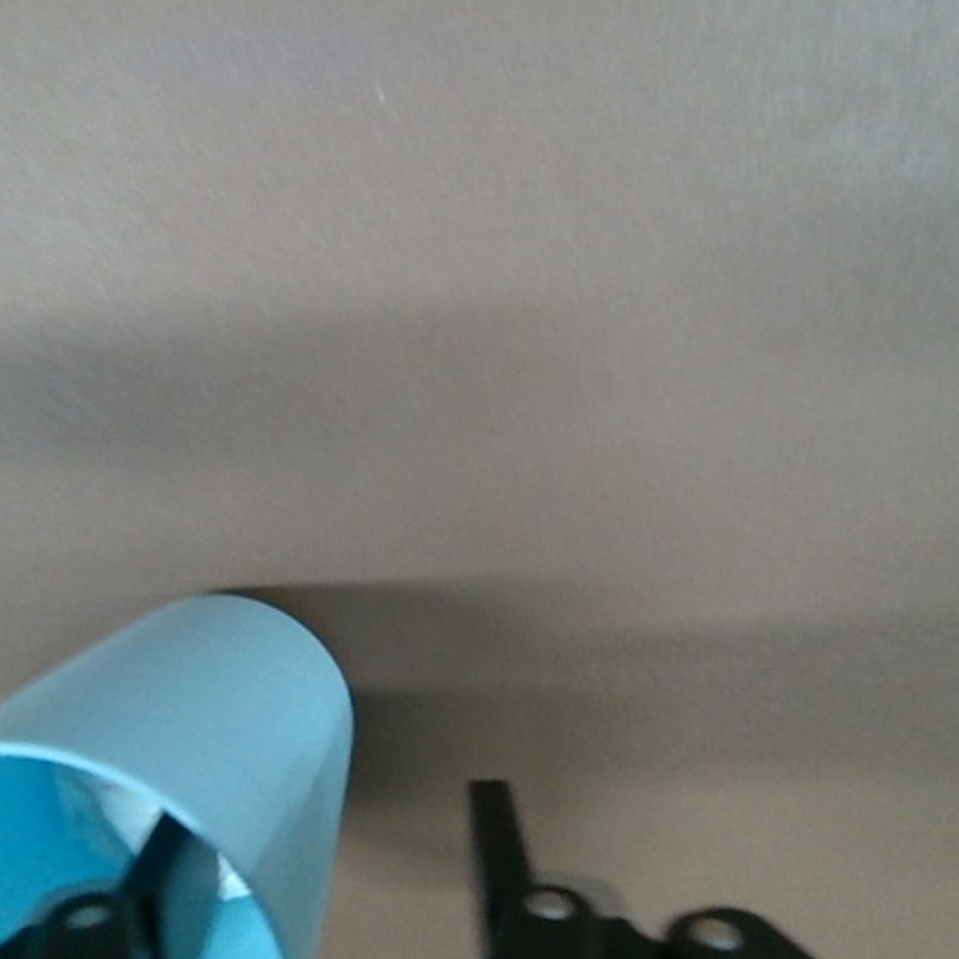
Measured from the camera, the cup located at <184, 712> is 14.8 cm away.
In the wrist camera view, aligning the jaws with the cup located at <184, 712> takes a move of 2.5 cm to the left and 2.5 cm up.
